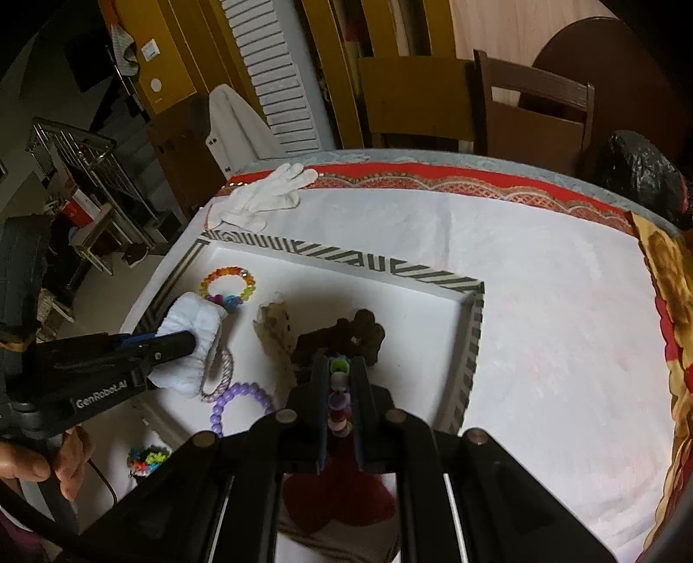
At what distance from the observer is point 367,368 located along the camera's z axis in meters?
0.208

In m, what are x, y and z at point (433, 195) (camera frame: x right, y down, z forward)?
(0.129, -0.132, 0.311)

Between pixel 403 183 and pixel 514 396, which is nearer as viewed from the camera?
pixel 514 396

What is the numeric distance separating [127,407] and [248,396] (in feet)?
0.608

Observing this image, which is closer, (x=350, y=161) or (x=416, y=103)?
(x=350, y=161)

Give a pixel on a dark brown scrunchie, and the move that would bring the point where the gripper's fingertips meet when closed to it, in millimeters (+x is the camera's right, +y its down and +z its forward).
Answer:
[347, 334], offset (8, -7, 75)

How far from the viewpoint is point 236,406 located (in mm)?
212

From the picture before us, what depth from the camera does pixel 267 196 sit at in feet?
1.227

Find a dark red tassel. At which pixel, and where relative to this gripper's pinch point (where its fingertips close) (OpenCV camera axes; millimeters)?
[338, 498], offset (1, 98, 10)

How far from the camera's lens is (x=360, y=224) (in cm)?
30.5

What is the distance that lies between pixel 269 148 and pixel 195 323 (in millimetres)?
817

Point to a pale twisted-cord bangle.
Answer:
(224,382)

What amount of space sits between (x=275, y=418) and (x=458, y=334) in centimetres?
17.8

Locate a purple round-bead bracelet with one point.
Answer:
(243,403)

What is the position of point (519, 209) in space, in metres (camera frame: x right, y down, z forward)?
(0.240, -0.113, 0.270)

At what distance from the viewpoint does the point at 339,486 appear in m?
0.145

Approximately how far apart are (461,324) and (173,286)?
322 millimetres

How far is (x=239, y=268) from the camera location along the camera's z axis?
0.299 m

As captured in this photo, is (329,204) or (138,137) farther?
(138,137)

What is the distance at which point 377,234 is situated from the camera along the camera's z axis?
0.957ft

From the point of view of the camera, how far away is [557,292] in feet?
0.663
